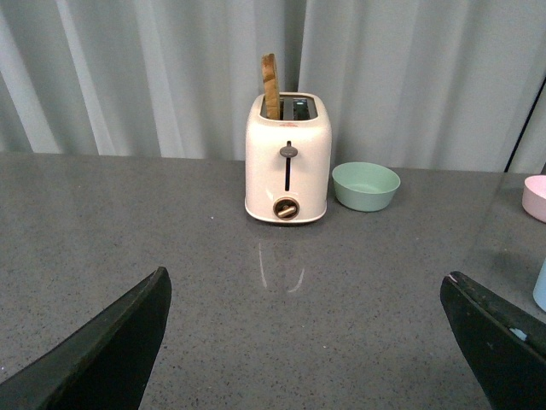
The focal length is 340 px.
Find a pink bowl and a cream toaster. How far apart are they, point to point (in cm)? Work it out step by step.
Pink bowl: pixel (533, 201), depth ≈ 58.3 cm
Cream toaster: pixel (288, 149), depth ≈ 45.3 cm
Gap across the image ≈ 43.5 cm
Depth gap = 58.3 - 45.3 = 13.0 cm
Straight-line distance = √(gap across the image² + depth gap²) = √(43.5² + 13.0²) = 45.4 cm
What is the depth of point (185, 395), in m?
0.314
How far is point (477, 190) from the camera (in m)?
0.678
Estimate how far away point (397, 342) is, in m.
0.368
